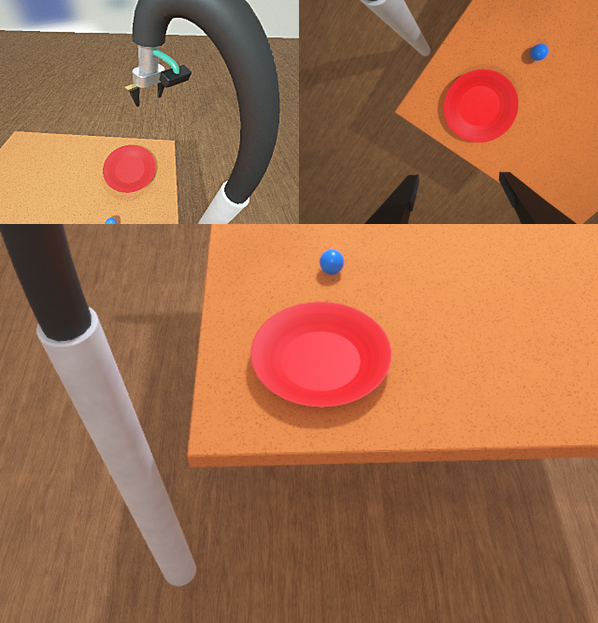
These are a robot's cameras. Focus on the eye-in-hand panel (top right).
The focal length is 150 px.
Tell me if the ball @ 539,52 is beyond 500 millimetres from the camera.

Nope.

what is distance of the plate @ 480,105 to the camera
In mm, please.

419 millimetres.

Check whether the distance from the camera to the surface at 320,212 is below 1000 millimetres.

Nope.

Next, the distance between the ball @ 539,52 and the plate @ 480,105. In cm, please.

18.7 centimetres.

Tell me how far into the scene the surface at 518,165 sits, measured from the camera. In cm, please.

47.3 centimetres.

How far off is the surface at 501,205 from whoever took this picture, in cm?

167.3 centimetres.

